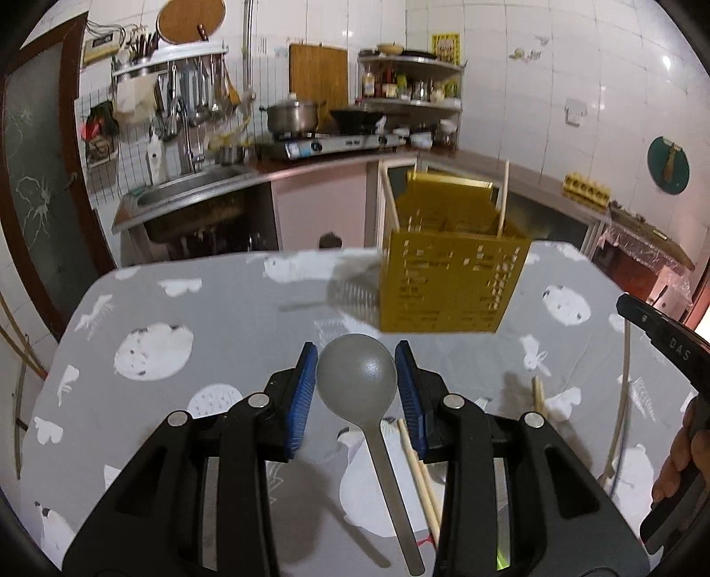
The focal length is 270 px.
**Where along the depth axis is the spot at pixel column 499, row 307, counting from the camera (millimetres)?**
about 290 mm

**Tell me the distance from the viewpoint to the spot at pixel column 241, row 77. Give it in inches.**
about 41.7 in

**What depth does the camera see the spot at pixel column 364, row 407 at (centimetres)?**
about 11.0 cm

